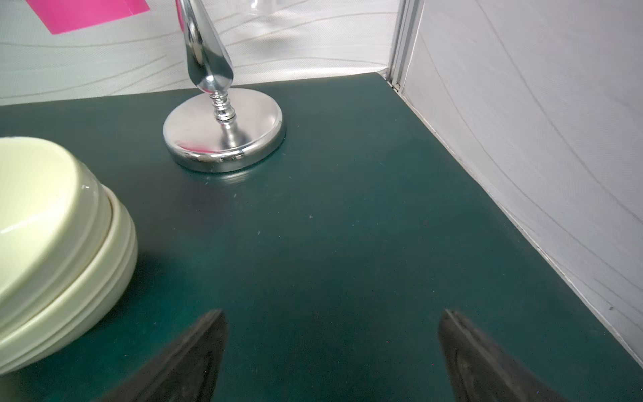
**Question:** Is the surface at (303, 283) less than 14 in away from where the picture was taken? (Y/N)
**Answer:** Y

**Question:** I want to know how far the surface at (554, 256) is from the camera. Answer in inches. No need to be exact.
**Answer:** 9 in

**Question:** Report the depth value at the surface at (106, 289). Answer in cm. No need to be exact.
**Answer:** 14 cm

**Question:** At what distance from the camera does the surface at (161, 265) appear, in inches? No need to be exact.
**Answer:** 8 in

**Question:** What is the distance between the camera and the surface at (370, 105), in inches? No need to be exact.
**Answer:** 16 in

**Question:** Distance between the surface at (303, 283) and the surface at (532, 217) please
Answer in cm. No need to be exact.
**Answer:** 26 cm

